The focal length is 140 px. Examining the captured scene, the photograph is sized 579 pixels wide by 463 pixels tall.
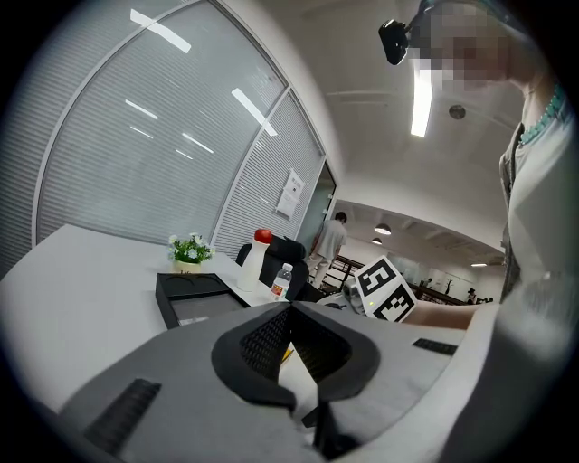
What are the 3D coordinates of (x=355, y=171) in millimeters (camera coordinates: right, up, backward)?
(1432, 1347, -2688)

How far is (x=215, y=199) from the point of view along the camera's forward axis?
2.806ft

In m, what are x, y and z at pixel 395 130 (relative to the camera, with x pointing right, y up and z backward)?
(1.922, 1.870, -1.778)

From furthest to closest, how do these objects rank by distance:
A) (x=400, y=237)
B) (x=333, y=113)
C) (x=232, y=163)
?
(x=400, y=237)
(x=333, y=113)
(x=232, y=163)

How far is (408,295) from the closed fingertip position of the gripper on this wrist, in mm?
152

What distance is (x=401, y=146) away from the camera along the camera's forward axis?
203.3 cm

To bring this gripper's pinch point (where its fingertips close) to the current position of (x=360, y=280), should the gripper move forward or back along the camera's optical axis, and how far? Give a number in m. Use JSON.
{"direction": "forward", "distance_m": 0.082}

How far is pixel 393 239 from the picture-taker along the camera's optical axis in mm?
3891

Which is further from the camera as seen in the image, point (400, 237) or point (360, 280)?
point (400, 237)

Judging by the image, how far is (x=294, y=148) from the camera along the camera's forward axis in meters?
1.332

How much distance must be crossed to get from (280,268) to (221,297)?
22.30 inches

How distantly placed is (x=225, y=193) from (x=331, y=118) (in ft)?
6.664

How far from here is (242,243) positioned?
1.158 m

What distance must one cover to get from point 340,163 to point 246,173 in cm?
210.0

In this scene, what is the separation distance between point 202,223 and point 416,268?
534.6 cm

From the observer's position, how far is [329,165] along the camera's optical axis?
203.7 cm

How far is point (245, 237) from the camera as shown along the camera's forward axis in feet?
3.828

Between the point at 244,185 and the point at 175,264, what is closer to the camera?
the point at 175,264

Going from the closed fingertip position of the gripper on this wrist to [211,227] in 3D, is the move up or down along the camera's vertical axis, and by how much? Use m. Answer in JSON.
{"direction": "up", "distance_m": 0.090}

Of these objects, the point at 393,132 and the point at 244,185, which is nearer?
the point at 244,185

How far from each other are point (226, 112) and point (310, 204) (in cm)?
219.2

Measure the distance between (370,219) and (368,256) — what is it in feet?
4.175

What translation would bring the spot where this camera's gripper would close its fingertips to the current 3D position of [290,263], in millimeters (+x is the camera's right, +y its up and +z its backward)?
(-7, -167, -839)

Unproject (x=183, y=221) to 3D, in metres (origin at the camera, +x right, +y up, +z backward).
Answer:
(-0.663, 0.071, -0.715)

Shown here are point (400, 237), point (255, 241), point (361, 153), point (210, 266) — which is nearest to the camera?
point (255, 241)

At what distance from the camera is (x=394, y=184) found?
229.3 cm

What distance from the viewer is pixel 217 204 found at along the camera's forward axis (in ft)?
2.876
